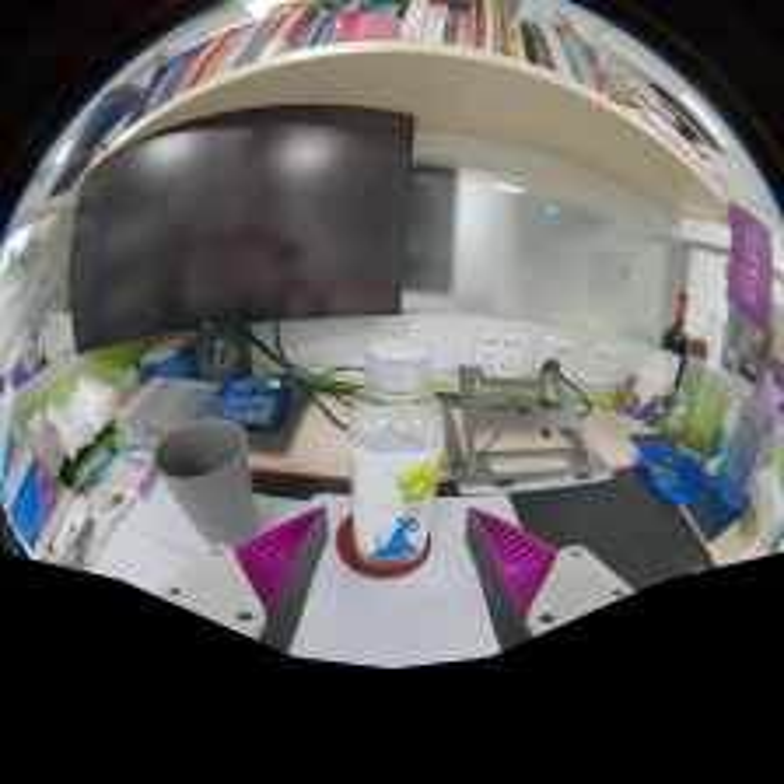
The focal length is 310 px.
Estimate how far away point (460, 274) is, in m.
0.477
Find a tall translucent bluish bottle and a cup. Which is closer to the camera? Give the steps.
Tall translucent bluish bottle: at (397, 421), depth ≈ 16.9 cm
Cup: at (201, 463), depth ≈ 23.9 cm
Compare the depths: 16.9 < 23.9
Closer: tall translucent bluish bottle
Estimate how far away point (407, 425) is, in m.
0.170
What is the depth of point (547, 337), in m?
0.484
